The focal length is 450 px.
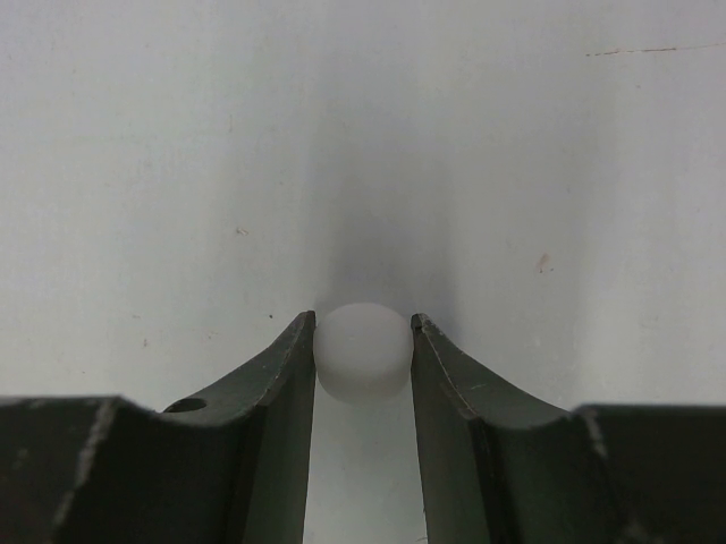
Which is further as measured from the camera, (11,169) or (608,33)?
(11,169)

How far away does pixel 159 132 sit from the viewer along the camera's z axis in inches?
6.81

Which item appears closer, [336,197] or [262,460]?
[262,460]

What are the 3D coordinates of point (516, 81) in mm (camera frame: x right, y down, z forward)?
(50, -66, 149)

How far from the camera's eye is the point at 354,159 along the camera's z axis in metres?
0.158

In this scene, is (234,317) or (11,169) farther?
(11,169)

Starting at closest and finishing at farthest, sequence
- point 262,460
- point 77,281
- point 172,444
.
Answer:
point 172,444
point 262,460
point 77,281

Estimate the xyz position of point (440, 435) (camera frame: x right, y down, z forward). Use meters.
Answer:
(0.014, 0.032, 0.088)

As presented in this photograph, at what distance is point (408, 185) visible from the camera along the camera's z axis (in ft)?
0.507

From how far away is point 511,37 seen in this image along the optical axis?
150 mm

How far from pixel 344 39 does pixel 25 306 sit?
0.548 ft

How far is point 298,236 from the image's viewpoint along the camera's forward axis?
0.161 meters

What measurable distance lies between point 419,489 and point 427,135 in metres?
0.121

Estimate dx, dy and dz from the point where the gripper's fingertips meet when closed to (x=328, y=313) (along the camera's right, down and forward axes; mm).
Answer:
(-13, -3, 8)

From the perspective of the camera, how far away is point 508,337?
147 millimetres

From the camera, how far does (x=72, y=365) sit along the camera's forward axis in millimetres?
176

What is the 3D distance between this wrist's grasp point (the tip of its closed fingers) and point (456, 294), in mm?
33

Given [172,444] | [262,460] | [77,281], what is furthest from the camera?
[77,281]

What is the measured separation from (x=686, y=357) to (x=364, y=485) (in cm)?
11.3

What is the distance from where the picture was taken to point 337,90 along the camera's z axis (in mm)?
160

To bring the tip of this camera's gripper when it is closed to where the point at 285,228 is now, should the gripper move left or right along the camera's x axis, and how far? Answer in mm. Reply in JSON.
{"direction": "left", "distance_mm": 29}

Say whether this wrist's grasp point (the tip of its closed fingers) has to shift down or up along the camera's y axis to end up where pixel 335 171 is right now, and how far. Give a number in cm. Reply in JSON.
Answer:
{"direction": "up", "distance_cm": 5.4}

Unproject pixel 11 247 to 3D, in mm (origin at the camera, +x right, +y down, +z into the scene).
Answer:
(-149, -11, 184)

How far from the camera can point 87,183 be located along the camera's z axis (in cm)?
17.8

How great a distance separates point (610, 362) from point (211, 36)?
0.609ft

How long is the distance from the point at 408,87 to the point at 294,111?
0.043 m

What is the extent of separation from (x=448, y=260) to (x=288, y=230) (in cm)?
5.8
